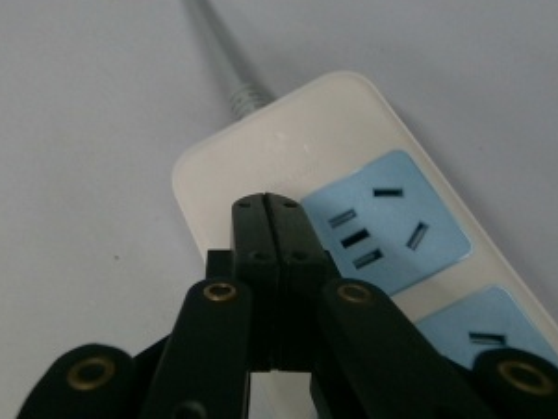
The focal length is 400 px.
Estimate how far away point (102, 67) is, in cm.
18.7
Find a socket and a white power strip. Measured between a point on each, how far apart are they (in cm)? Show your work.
Socket: pixel (393, 238), depth ≈ 10.6 cm
White power strip: pixel (310, 138), depth ≈ 12.1 cm
Difference across the image ≈ 3.4 cm
Depth difference = 12.1 - 10.6 = 1.5 cm
Total distance = √(difference across the image² + depth difference²) = √(3.4² + 1.5²) = 3.7 cm
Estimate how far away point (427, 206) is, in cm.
10.7
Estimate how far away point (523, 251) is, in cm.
12.3
